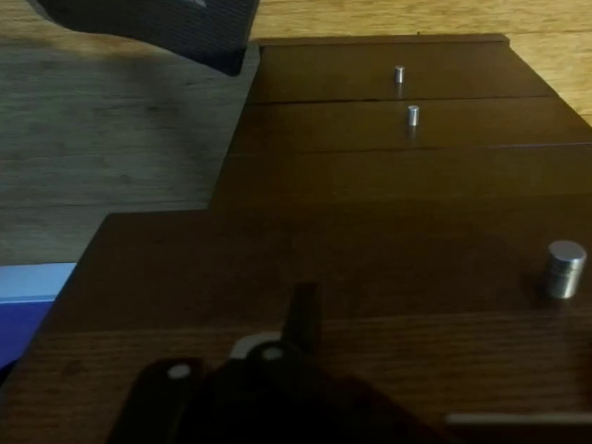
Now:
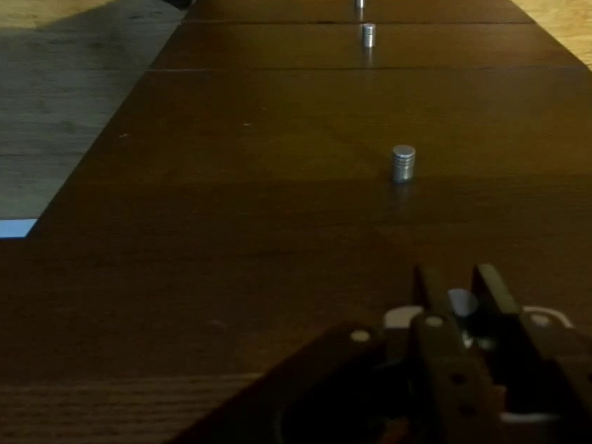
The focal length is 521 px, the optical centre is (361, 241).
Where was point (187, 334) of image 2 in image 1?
hidden
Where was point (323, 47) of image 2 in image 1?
[373, 126]
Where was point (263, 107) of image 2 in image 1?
[333, 191]
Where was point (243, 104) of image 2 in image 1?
[315, 188]
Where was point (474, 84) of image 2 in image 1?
[508, 163]
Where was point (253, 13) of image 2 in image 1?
[306, 90]
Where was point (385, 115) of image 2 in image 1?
[436, 197]
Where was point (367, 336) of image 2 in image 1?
on the gripper
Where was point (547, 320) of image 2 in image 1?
on the gripper
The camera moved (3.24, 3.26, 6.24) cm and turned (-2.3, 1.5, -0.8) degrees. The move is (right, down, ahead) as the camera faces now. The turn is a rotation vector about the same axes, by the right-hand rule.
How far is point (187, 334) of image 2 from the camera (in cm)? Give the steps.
Match in image 1: hidden, so can't triangulate
Depth ≈ 17.2 cm
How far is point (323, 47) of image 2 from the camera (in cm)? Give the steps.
Match in image 1: (373, 126)
Lens distortion: small
Without the rotation = (373, 126) rotated by (2.3, -1.5, 0.8) degrees = (361, 104)
Shift in y = 104 − 47 = 57 px
Pixels from centre = 104 − 241 = -137 px
Depth = (focal length × move down − pixels from centre × move ahead) ÷ shift = (521 × 3.26 − (-137) × 6.24) ÷ 57 = (1698.46 − (-854.88)) ÷ 57 = 2553.34 ÷ 57 = 44.8 cm
